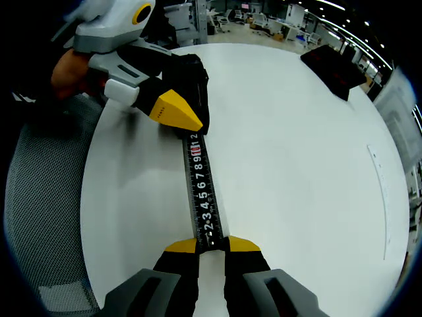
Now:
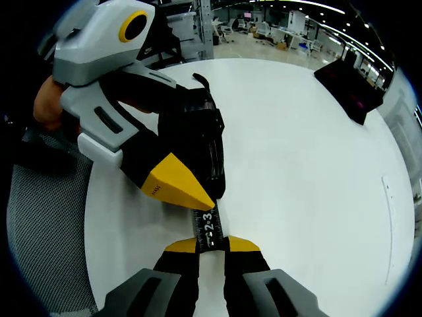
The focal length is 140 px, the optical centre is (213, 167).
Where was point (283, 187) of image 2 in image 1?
[263, 133]
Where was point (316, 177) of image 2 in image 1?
[295, 130]
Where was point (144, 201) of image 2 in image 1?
[142, 145]
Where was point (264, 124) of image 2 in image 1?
[247, 89]
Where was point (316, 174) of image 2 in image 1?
[295, 127]
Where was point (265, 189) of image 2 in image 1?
[246, 133]
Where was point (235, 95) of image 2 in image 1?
[223, 70]
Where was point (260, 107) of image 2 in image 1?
[244, 78]
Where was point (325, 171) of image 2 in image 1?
[304, 127]
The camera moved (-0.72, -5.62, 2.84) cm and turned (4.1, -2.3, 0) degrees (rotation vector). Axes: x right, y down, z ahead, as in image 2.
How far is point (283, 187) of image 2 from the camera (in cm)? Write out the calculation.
Match in image 1: (263, 133)
Lens distortion: too large to triangulate
Depth ~ 14.7 cm
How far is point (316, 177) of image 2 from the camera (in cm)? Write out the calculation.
Match in image 1: (295, 130)
Lens distortion: too large to triangulate
Depth ~ 14.9 cm
